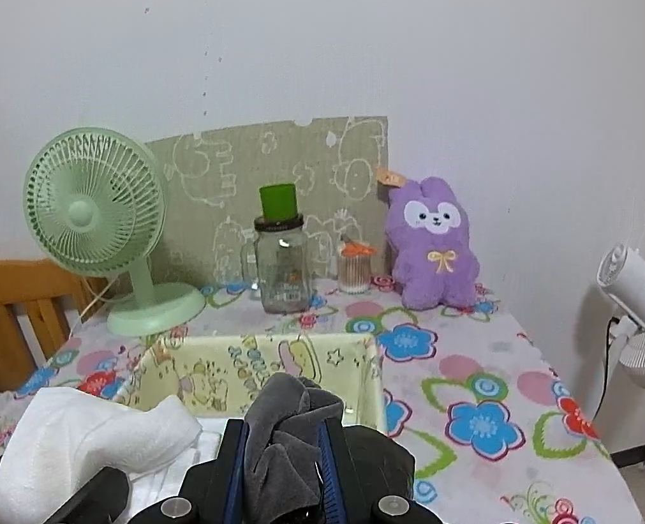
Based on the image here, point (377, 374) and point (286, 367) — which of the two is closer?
point (377, 374)

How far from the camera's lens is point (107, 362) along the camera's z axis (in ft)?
1.548

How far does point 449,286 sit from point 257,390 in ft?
1.120

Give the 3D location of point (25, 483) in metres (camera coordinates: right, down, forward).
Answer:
(-0.102, 0.072, 0.090)

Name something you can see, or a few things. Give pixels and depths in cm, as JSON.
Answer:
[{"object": "yellow fabric basket", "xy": [222, 367], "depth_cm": 32.4}, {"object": "grey cloth", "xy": [286, 444], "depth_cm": 10.5}, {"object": "flowered table", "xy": [509, 380], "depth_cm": 39.3}]

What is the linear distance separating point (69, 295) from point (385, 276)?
641 mm

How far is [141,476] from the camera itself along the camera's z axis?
11.4 cm

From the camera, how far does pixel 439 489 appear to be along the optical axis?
264mm

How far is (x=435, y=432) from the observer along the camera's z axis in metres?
0.328

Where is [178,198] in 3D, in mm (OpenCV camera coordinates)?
(-252, -120, 665)

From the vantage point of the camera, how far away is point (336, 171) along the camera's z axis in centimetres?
65.5

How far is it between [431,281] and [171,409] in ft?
1.550

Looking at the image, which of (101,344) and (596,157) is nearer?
(101,344)

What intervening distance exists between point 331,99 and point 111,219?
389 mm

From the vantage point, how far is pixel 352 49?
586 mm

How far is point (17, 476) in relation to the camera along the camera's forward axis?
92 millimetres

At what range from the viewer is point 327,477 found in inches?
3.41

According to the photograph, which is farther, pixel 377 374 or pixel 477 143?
pixel 477 143
